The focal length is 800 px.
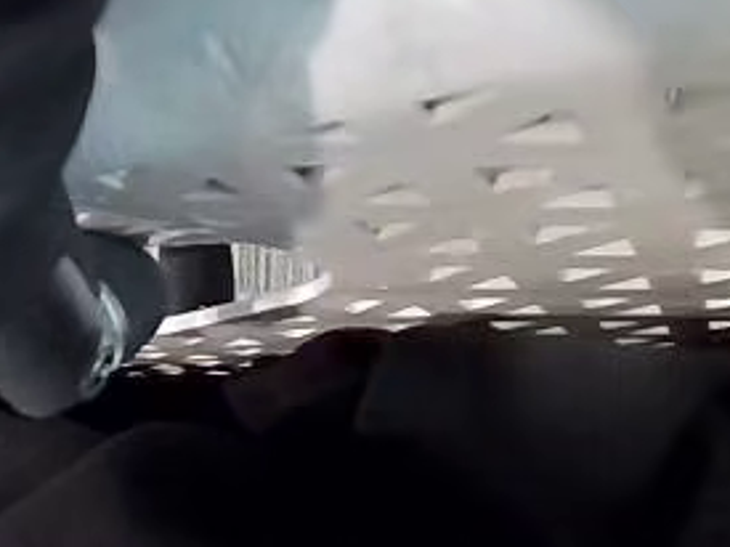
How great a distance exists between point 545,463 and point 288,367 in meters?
0.054

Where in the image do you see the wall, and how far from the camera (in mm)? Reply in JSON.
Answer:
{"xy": [649, 49], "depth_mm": 68}

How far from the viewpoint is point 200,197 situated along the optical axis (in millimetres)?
101

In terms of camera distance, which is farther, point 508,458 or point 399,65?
point 508,458

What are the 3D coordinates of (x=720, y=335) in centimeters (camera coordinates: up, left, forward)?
(-1.2, -7.0, 17.2)

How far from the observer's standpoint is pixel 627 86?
74 millimetres

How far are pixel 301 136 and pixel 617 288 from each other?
0.250ft

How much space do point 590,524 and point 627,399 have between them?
0.082 feet

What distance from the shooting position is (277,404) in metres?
0.168

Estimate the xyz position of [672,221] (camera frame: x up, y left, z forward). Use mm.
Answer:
(7, -39, 109)

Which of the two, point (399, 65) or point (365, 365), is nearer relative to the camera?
point (399, 65)

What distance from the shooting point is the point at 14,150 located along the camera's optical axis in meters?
0.059

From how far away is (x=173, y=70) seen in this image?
0.249ft

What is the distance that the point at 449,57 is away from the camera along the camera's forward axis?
0.070 metres

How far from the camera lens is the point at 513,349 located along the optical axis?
6.65 inches

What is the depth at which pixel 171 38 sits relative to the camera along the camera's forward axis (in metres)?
0.073

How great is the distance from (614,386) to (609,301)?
0.028 m

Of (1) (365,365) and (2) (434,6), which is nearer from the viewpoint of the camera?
(2) (434,6)
